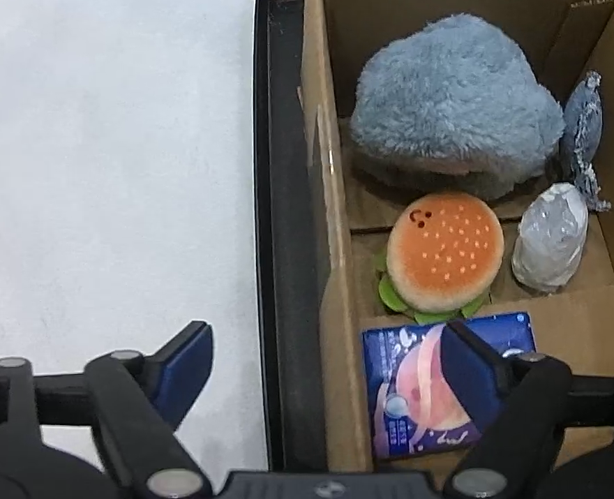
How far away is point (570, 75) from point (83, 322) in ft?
0.953

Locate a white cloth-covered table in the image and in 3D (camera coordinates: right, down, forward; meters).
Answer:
[21, 133], at (-0.189, -0.073, 0.299)

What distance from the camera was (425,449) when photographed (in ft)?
0.620

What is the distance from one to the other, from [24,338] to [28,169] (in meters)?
0.108

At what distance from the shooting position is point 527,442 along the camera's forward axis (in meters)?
0.068

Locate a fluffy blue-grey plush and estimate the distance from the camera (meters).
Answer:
[446, 105], 0.191 meters

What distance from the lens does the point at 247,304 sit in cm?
24.6

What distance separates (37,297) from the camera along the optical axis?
250 mm

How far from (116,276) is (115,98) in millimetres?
124

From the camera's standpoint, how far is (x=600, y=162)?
0.238 m

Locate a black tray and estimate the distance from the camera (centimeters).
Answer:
[279, 133], 28.3 centimeters

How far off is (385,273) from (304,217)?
5.6cm

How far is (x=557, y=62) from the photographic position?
0.239 m

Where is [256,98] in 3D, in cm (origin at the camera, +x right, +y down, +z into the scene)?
(-2.7, -8.0, 26.9)

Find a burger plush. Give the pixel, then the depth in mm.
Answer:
[443, 252], 211 mm

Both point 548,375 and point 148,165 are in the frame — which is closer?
point 548,375

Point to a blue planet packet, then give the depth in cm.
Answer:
[418,391], 19.3 cm

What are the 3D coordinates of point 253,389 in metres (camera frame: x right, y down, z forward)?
(-0.024, 0.064, 0.229)

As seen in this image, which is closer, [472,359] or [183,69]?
[472,359]

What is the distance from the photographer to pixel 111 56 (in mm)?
323

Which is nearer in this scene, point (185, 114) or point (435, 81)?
point (435, 81)

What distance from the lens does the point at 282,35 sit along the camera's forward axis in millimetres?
317
